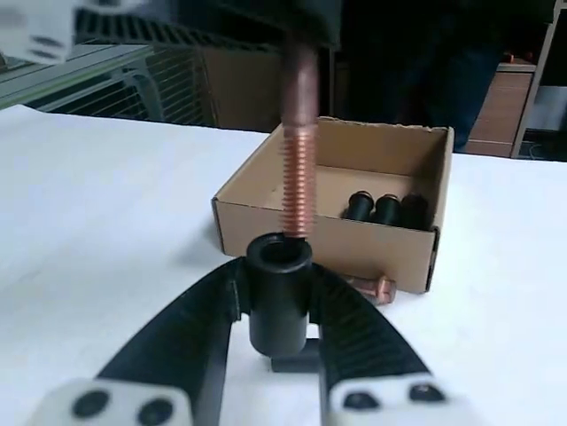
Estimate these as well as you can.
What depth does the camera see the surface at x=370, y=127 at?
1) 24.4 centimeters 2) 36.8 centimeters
2) 36.8 centimeters
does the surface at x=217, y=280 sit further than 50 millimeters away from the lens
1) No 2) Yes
2) Yes
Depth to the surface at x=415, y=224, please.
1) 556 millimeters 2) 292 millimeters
2) 292 millimeters
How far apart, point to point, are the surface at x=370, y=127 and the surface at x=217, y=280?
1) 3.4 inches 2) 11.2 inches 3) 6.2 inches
2) 11.2 inches
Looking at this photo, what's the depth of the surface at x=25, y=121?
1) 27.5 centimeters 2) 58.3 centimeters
2) 58.3 centimeters
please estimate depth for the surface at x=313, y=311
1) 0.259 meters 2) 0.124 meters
2) 0.124 meters
